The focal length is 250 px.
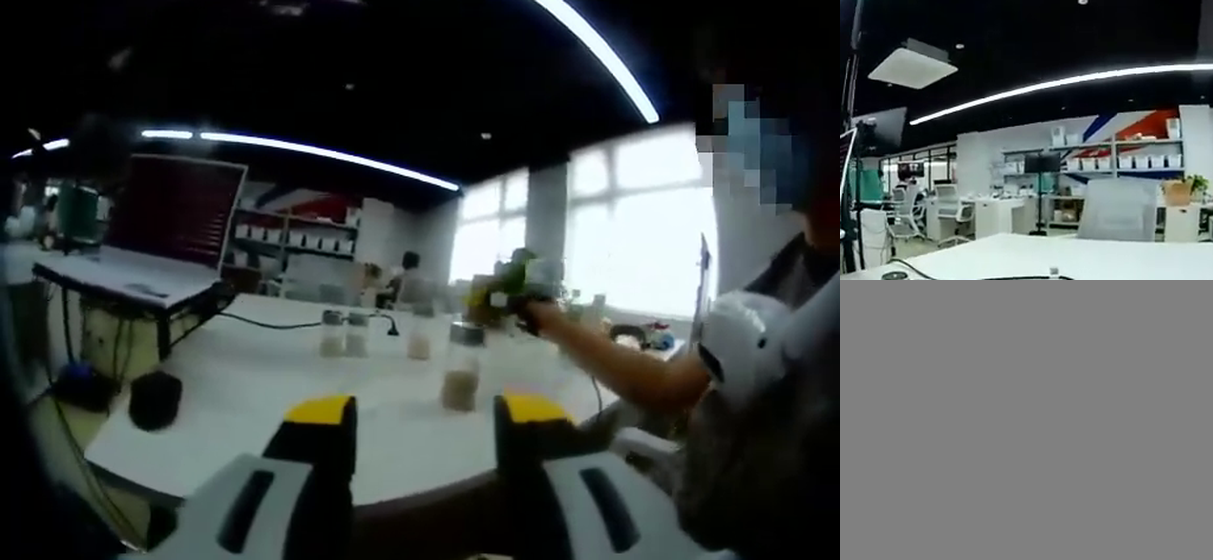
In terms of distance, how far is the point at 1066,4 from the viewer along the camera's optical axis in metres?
2.58

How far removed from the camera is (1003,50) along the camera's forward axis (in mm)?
3487

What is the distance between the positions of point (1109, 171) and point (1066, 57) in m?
2.35

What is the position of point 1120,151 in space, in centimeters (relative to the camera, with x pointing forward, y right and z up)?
(478.0, 187.7, -16.3)

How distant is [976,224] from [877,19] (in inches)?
119.33

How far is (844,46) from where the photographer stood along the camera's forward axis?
1.305 feet

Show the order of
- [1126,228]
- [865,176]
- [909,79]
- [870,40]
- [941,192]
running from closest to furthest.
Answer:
1. [1126,228]
2. [865,176]
3. [870,40]
4. [909,79]
5. [941,192]

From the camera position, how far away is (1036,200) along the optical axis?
430.7 cm

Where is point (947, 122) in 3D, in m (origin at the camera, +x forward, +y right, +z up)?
(5.456, -1.771, 0.429)

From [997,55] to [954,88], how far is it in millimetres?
1227

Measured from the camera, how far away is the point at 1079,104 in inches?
216.88

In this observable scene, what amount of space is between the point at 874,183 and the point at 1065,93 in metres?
4.16

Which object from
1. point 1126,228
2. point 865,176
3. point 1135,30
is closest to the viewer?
point 1126,228

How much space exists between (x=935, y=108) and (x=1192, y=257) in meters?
4.88

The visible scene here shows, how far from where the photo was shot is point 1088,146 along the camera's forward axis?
5.13 metres

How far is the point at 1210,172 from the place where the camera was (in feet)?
12.27

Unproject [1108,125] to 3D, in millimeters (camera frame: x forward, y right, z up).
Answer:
(5097, 1719, 361)

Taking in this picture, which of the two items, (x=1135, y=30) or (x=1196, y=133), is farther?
(x=1196, y=133)

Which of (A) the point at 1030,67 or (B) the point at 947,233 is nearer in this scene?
(B) the point at 947,233

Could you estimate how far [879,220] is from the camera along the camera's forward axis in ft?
5.64

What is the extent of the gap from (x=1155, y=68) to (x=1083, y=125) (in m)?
2.41

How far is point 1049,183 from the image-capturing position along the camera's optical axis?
486.4 centimetres

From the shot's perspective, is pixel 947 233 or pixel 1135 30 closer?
pixel 1135 30
